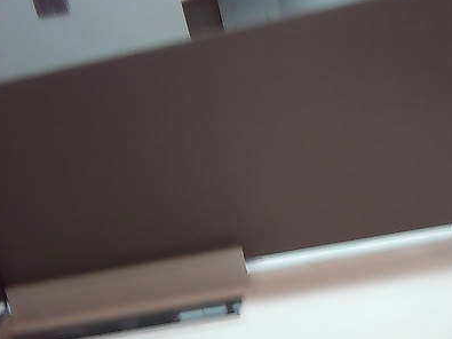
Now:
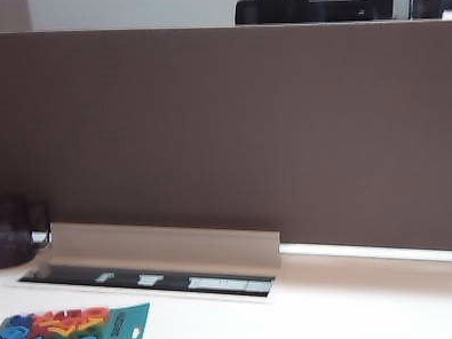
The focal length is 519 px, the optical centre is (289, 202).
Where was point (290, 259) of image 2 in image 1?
[260, 275]
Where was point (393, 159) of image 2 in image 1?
[337, 151]
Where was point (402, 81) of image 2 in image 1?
[328, 72]
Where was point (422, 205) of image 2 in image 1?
[377, 191]
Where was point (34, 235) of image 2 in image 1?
out of view
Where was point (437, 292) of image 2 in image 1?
[409, 272]
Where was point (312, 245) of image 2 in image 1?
[278, 256]
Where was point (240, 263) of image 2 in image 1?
[208, 289]
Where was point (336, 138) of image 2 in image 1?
[278, 141]
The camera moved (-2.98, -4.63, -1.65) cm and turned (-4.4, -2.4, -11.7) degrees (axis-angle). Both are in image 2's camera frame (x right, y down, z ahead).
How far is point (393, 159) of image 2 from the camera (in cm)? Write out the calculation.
Match in image 1: (337, 151)
Lens distortion: small
Without the rotation = (337, 151) rotated by (4.4, 2.4, 11.7) degrees = (373, 124)
Shift in y = 124 − 159 = -35 px
Pixels from centre = 124 − 202 = -78 px
Depth = (focal length × move down − pixels from centre × move ahead) ÷ shift = (519 × (-4.63) − (-78) × (-1.65)) ÷ (-35) = (-2402.97 − 128.7) ÷ (-35) = -2531.67 ÷ (-35) = 72.3 cm
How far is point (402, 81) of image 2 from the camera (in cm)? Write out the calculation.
Match in image 1: (328, 72)
Lens distortion: small
Without the rotation = (328, 72) rotated by (4.4, 2.4, 11.7) degrees = (381, 41)
Shift in y = 41 − 81 = -40 px
Pixels from centre = 41 − 202 = -161 px
Depth = (focal length × move down − pixels from centre × move ahead) ÷ shift = (519 × (-4.63) − (-161) × (-1.65)) ÷ (-40) = (-2402.97 − 265.65) ÷ (-40) = -2668.62 ÷ (-40) = 66.7 cm
